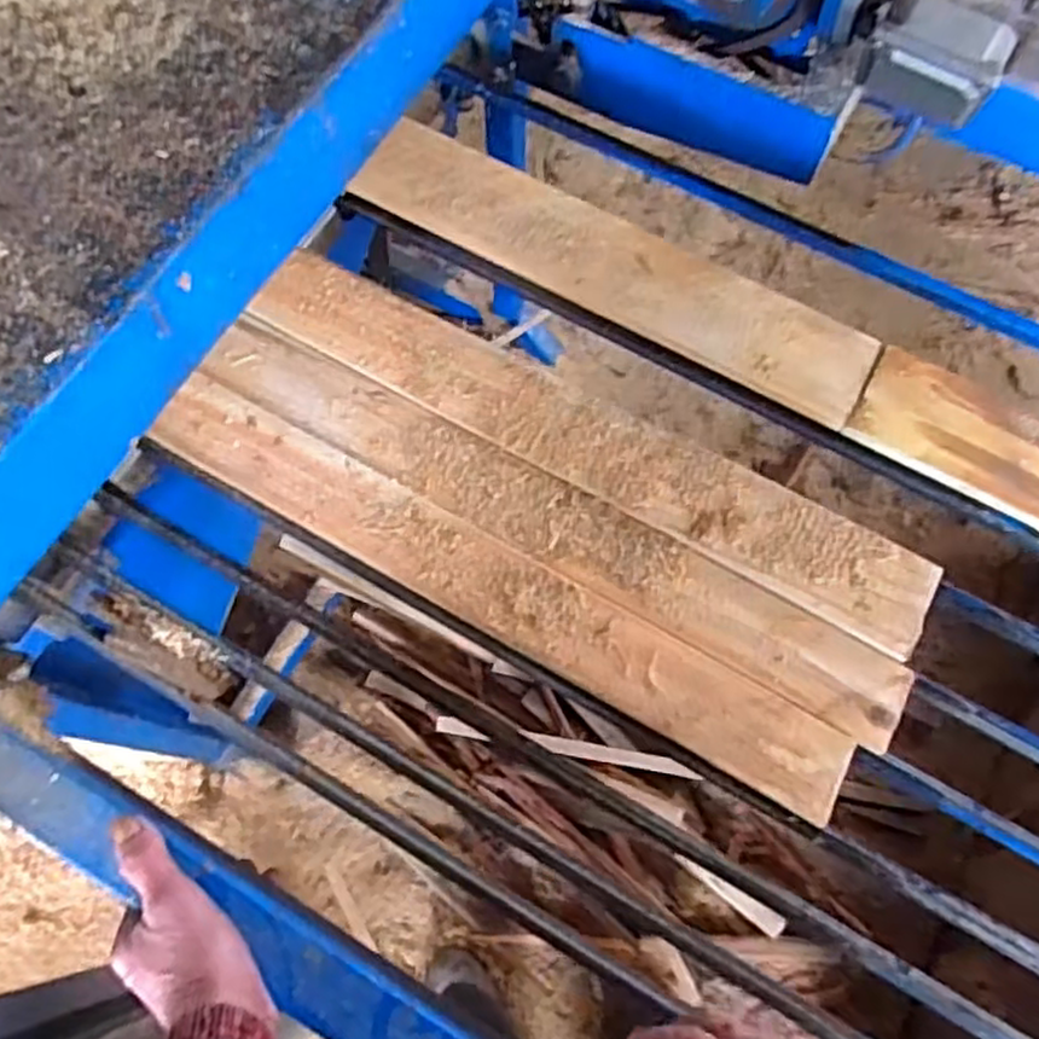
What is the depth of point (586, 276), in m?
0.586
